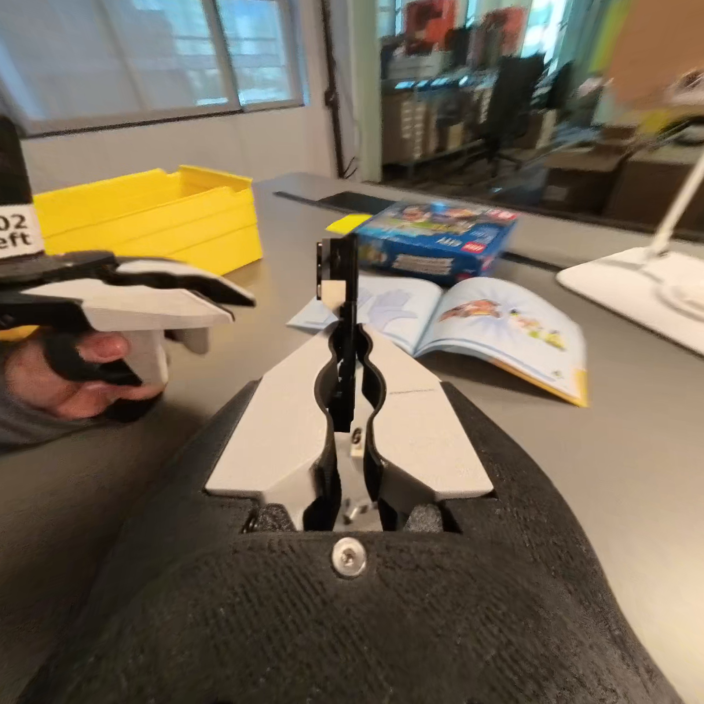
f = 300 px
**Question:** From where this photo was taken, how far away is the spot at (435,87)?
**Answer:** 330.0 centimetres

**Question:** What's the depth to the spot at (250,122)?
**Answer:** 266.1 centimetres

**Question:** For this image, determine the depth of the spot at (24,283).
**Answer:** 15.5 centimetres

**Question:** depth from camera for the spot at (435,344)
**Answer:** 23.3 centimetres

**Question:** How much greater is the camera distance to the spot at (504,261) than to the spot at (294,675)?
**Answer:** 33.4 centimetres

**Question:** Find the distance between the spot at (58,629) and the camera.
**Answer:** 14.0 centimetres

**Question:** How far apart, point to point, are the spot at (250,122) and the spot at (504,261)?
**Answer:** 320.8 centimetres

